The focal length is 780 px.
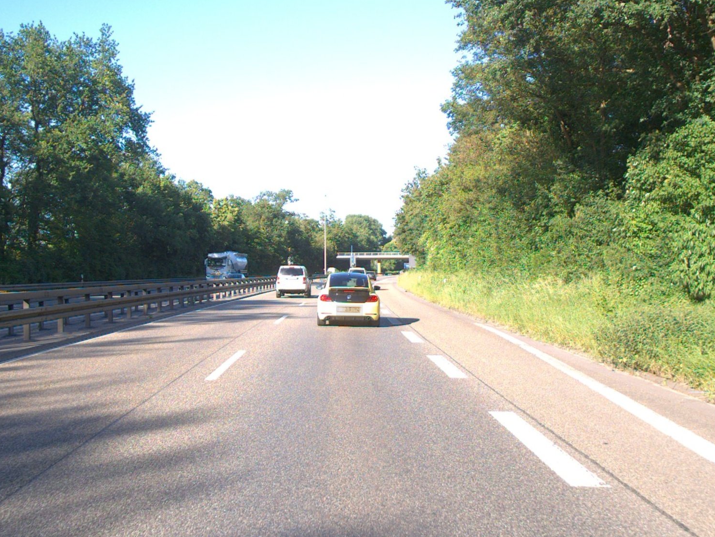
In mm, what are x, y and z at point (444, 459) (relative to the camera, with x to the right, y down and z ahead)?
(720, 1506, 6445)

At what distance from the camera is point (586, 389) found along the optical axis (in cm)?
1044

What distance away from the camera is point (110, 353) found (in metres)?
13.9

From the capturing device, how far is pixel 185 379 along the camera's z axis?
1076 cm

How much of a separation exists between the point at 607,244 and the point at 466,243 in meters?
24.6

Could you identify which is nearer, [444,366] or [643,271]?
[444,366]

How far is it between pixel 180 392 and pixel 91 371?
2.39 m

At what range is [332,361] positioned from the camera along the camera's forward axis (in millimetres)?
13111

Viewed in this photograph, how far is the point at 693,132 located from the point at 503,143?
18288 millimetres

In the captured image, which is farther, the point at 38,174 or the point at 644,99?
the point at 38,174

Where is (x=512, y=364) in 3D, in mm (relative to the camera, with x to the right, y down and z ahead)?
(2641, 1547, 13272)

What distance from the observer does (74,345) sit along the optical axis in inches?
599

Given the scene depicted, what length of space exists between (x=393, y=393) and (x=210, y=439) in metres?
3.31

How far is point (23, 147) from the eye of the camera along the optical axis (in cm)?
5944

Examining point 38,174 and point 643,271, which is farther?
point 38,174

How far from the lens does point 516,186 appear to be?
131 ft

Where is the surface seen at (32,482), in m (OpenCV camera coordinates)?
(-2.33, 1.46, 5.52)

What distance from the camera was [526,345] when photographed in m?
16.5

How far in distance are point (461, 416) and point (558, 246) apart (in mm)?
25202

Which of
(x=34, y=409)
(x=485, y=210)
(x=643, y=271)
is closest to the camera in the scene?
(x=34, y=409)

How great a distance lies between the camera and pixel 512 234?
1526 inches

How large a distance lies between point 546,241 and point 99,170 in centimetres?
4408

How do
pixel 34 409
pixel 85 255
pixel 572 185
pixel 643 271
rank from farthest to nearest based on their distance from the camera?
pixel 85 255 > pixel 572 185 > pixel 643 271 > pixel 34 409
